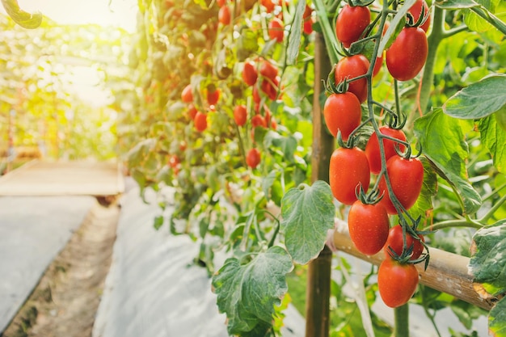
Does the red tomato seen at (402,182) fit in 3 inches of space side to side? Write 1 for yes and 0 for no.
1
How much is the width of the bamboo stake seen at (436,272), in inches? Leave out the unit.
1.4
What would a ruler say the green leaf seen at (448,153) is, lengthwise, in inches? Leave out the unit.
3.5
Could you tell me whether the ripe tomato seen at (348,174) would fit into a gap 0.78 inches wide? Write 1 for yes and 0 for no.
0
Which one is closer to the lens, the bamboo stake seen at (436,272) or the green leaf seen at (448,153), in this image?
green leaf
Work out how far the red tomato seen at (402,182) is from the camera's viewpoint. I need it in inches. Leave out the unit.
15.3
